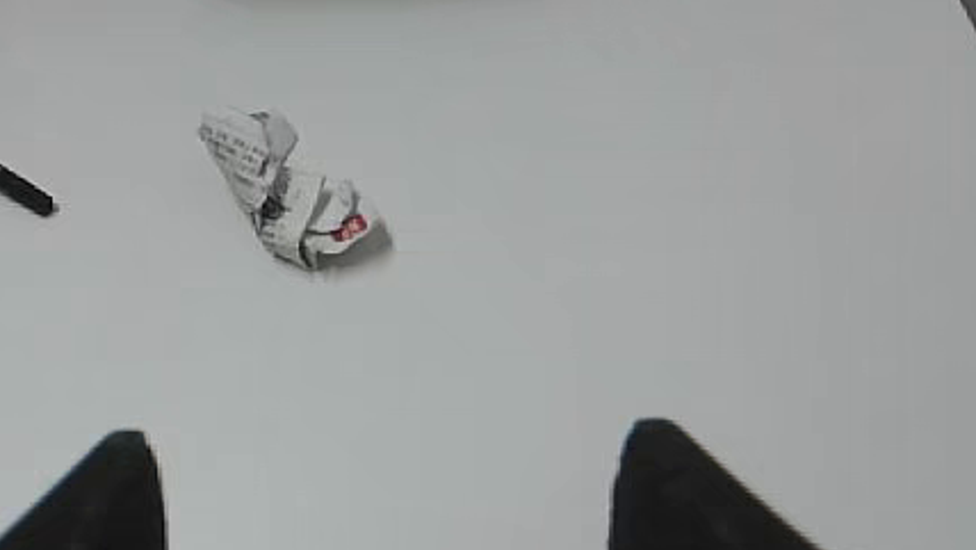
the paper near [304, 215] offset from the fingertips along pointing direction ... 292 mm
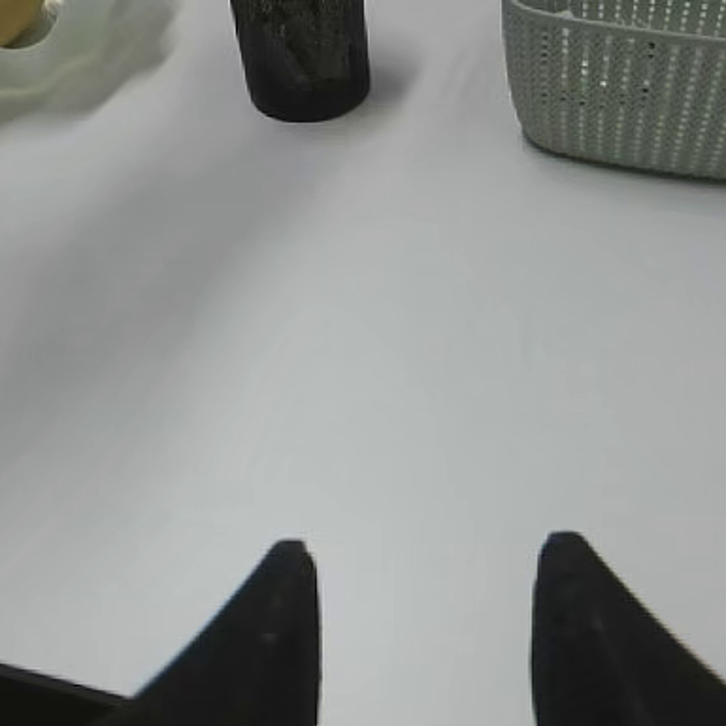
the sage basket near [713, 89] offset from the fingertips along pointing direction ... 380 mm
